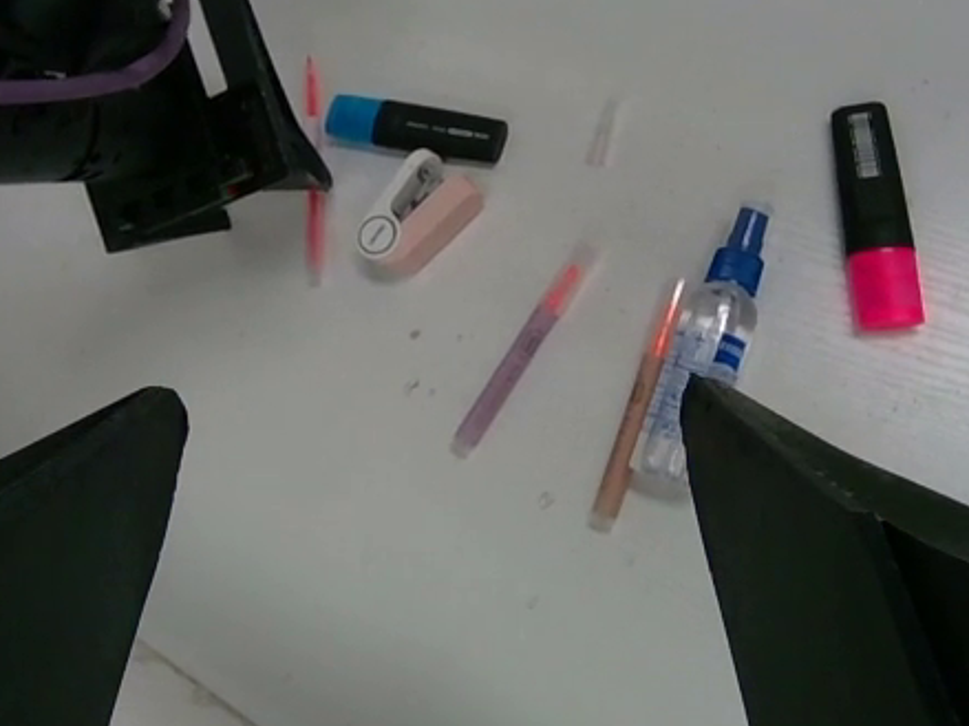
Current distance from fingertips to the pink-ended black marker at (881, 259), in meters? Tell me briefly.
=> Right now, the pink-ended black marker at (881, 259) is 0.288 metres from the gripper tips.
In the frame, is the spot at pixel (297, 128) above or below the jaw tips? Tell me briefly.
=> In the frame, the spot at pixel (297, 128) is above the jaw tips.
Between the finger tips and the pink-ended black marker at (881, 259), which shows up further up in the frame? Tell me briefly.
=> The pink-ended black marker at (881, 259) is further up in the frame.
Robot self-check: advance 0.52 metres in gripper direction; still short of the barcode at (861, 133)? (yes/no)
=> no
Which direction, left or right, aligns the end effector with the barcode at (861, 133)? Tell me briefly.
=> To grasp the barcode at (861, 133), the jaws have to slide right.
